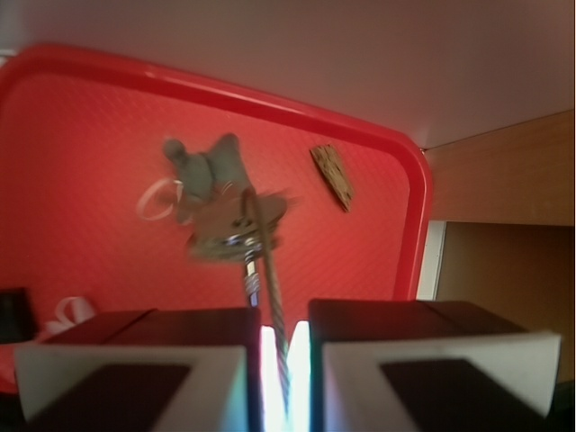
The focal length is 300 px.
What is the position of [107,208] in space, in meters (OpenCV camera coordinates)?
(-0.137, -0.010, 0.241)

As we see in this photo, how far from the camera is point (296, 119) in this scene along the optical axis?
0.265 m

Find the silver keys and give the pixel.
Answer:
(236, 228)

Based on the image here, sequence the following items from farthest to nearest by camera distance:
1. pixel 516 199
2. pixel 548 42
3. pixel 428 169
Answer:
1. pixel 428 169
2. pixel 516 199
3. pixel 548 42

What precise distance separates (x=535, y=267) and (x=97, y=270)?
1.218ft

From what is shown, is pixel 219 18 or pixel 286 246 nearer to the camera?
pixel 219 18

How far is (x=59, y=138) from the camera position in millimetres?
229

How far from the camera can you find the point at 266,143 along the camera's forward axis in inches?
10.57

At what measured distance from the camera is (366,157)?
0.957ft

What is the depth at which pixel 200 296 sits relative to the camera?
262 mm

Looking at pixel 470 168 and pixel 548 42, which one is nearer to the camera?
pixel 548 42

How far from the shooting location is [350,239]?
0.292 metres

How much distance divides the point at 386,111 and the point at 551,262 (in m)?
0.187

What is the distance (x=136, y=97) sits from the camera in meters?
0.241

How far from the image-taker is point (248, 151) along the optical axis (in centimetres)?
26.5

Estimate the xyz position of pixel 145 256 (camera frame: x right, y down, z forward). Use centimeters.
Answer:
(-10.9, 3.1, 24.9)

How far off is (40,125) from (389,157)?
31.4 cm

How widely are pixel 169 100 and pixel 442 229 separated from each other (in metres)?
0.308
